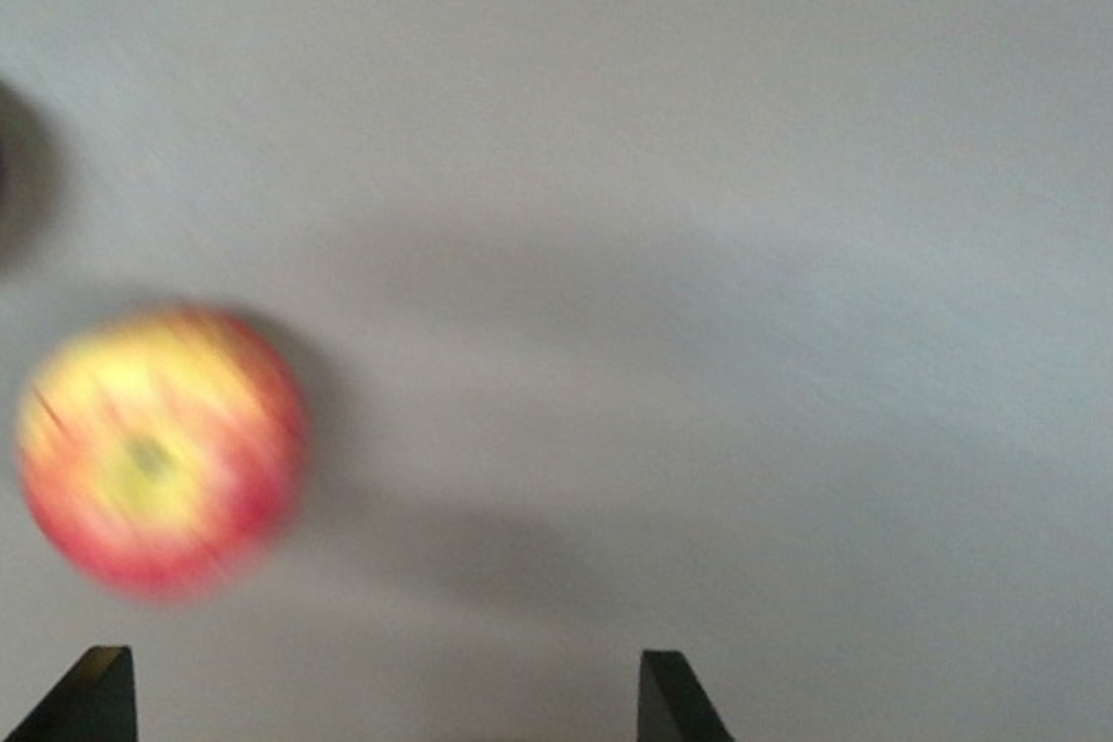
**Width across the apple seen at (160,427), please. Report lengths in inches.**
2.7 in

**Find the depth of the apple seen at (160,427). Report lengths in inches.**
8.0 in

